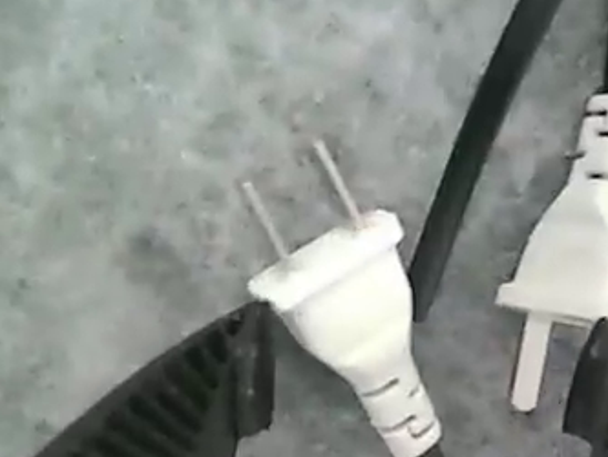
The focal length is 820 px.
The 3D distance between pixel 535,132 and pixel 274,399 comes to 0.063 metres.
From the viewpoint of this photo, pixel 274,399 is 0.127 metres away.
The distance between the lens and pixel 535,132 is 0.140 metres.
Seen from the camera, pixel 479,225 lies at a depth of 0.141 metres.
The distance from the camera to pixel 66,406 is 0.131 metres.
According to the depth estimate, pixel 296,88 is 0.130 metres from the camera.
